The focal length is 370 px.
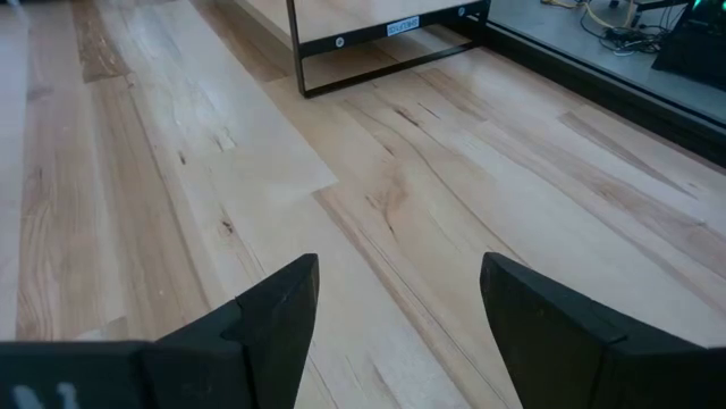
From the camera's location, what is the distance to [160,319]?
0.172m

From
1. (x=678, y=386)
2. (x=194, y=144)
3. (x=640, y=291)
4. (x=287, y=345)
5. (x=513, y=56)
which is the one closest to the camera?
(x=678, y=386)

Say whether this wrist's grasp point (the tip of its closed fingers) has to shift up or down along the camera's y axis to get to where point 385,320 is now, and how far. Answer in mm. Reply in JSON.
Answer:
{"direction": "down", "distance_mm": 35}

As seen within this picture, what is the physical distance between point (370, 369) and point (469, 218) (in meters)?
0.104

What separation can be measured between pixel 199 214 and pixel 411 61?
242 millimetres

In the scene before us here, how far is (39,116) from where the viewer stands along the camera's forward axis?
0.292m

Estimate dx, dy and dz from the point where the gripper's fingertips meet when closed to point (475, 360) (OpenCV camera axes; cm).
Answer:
(3.7, 4.8, 4.9)

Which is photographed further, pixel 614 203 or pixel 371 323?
pixel 614 203

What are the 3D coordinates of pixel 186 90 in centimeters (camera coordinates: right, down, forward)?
(-15.6, -10.1, 32.1)

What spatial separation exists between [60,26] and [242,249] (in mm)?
427

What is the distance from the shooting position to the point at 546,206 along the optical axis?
223 mm

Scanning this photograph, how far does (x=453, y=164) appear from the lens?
25.0 cm

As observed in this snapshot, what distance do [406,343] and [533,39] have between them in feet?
1.038

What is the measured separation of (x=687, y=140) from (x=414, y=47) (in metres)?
0.241

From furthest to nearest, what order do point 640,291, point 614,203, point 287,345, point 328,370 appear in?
point 614,203, point 640,291, point 328,370, point 287,345

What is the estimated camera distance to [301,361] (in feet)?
0.286

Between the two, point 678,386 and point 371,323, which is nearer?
point 678,386

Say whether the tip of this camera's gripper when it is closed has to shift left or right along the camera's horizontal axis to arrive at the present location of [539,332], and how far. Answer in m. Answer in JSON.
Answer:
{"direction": "right", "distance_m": 0.025}

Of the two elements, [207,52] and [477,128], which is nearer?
[477,128]

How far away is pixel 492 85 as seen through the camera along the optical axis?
1.063 feet

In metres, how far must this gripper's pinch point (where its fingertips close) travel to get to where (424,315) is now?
0.075

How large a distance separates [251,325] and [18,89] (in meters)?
0.405

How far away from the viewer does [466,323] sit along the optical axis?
0.171 metres

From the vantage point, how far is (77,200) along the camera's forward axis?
0.227 m

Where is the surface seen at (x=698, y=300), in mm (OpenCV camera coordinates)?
(162, 46, 177)

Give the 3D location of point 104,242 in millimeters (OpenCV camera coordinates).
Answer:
(-146, 21, 204)

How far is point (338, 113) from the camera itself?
29.5 centimetres
